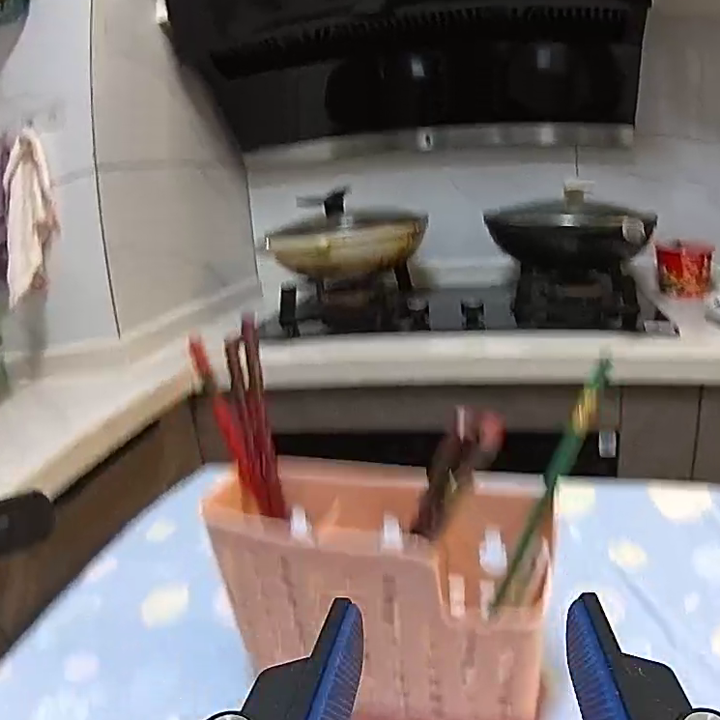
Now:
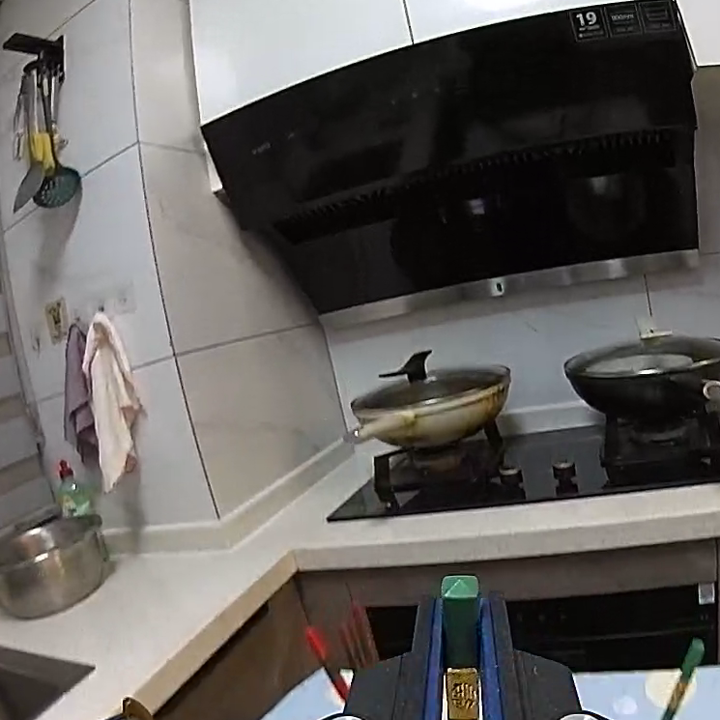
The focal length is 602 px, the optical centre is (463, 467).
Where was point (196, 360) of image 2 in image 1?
[117, 181]
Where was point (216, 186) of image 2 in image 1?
[162, 17]
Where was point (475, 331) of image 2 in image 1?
[399, 183]
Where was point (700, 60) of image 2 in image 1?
out of view
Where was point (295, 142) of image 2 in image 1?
out of view
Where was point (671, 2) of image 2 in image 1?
out of view
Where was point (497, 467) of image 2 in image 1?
[404, 307]
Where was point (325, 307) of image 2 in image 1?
[250, 146]
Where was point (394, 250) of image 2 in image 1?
[328, 96]
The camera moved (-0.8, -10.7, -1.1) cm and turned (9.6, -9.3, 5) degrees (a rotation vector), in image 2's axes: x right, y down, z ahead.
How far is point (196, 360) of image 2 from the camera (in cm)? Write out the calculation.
In image 1: (117, 181)
Lens distortion: too large to triangulate
Depth ≈ 98.6 cm
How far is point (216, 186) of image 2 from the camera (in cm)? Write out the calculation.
In image 1: (162, 17)
Lens distortion: too large to triangulate
Depth ≈ 104.3 cm
